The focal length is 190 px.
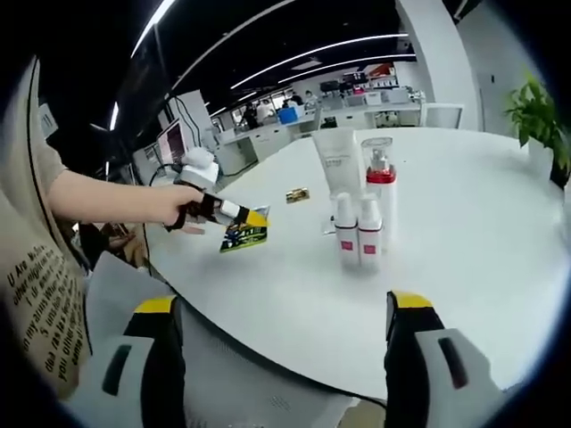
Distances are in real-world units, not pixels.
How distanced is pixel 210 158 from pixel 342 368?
0.373 m

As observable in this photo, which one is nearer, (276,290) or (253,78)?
(276,290)

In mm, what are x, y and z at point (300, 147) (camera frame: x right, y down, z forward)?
(97, -382, 1029)

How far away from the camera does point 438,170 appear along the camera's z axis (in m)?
0.387

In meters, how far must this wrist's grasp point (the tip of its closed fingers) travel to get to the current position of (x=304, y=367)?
0.122

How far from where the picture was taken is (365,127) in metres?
2.042

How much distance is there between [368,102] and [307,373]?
10.434 ft

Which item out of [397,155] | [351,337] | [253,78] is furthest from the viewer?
[253,78]

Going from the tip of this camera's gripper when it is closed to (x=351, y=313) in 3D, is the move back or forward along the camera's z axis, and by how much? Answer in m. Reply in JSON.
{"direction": "forward", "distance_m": 0.073}

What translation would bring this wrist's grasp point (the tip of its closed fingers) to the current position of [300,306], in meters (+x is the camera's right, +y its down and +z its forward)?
(0.012, 0.072, 0.108)

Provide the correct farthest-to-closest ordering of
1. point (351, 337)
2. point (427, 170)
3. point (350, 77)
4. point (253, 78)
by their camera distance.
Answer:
point (253, 78)
point (350, 77)
point (427, 170)
point (351, 337)

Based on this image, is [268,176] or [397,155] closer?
[397,155]

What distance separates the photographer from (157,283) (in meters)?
0.334

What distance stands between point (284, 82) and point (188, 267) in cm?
565.8

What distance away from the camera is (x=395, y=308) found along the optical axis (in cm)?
7.5

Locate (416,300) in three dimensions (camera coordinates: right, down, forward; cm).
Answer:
(7.0, 4.6, 7.3)

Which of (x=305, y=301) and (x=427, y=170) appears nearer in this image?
(x=305, y=301)

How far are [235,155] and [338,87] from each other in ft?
10.573

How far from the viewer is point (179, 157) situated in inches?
27.34

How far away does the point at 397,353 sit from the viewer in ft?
0.173

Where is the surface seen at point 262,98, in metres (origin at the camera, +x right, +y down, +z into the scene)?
(-0.604, -3.392, 4.746)

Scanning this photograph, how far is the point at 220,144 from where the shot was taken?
3.574 meters

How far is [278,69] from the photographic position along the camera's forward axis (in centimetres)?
416.9

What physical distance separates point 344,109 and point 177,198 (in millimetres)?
3322

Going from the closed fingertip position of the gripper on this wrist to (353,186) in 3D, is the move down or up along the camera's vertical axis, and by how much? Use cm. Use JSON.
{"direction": "up", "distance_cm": 9.3}

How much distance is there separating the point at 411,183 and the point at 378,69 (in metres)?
5.260

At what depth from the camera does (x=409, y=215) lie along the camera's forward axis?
0.998ft
